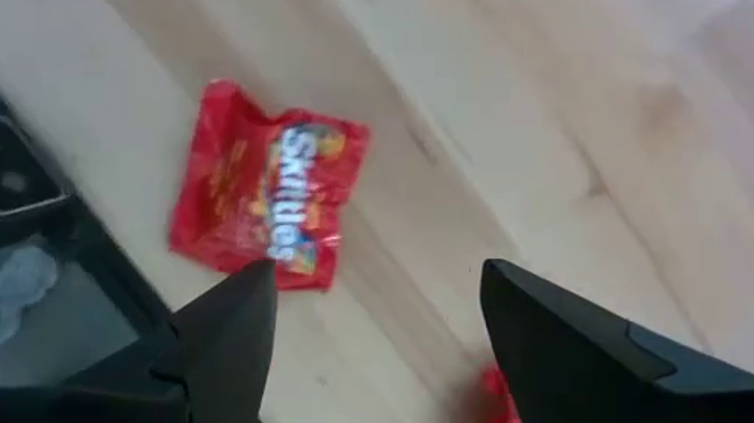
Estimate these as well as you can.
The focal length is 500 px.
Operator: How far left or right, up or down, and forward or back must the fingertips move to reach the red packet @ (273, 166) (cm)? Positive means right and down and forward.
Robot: [-3.9, 0.0, 9.2]
